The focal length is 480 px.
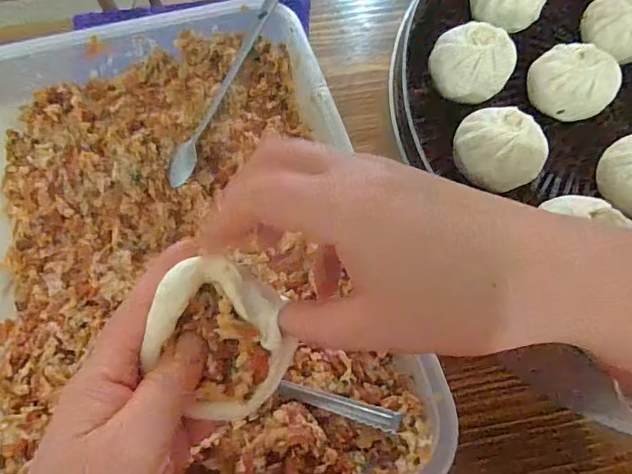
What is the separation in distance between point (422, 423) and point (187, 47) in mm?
338

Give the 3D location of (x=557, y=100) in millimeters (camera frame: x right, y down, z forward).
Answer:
(197, -111, 407)

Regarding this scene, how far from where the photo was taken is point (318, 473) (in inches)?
10.53

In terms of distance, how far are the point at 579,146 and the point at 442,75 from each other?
0.430 feet

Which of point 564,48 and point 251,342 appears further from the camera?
point 564,48

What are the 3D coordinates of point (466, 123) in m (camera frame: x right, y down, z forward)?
(0.114, -0.086, 0.378)

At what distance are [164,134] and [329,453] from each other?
0.265 meters

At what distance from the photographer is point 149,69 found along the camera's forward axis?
40.6cm

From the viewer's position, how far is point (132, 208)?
0.374 m

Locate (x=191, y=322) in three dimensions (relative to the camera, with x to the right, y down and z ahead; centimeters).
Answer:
(-5.3, 3.7, 20.5)

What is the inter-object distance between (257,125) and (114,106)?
12.0 centimetres

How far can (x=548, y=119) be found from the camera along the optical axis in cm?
43.1

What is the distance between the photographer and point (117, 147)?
0.379 metres

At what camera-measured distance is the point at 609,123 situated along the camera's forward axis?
0.427m

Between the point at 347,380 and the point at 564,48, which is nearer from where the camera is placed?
the point at 347,380

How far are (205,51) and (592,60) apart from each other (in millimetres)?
315

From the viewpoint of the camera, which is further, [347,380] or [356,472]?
[347,380]

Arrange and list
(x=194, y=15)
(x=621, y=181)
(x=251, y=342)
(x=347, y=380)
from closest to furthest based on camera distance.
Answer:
(x=251, y=342)
(x=347, y=380)
(x=621, y=181)
(x=194, y=15)

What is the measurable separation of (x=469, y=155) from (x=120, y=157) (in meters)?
0.266

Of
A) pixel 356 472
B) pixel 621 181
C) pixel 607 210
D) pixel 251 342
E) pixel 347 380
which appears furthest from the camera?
pixel 621 181

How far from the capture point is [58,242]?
0.363m

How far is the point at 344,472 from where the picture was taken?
266 millimetres

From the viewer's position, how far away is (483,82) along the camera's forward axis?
0.405 meters
